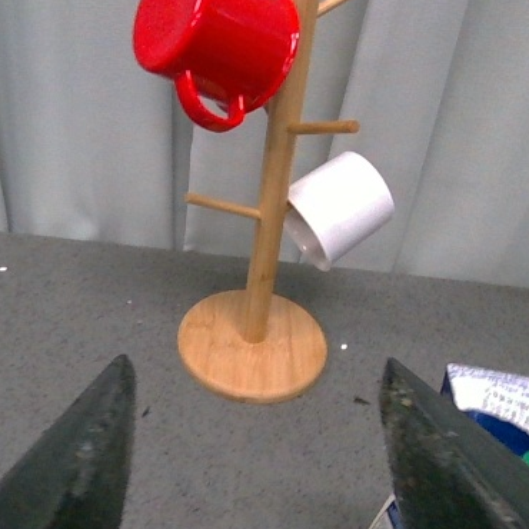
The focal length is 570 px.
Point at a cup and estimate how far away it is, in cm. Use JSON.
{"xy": [215, 33], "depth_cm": 28.9}
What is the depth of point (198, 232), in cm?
60.0
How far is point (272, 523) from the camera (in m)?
0.37
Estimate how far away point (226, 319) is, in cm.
51.1
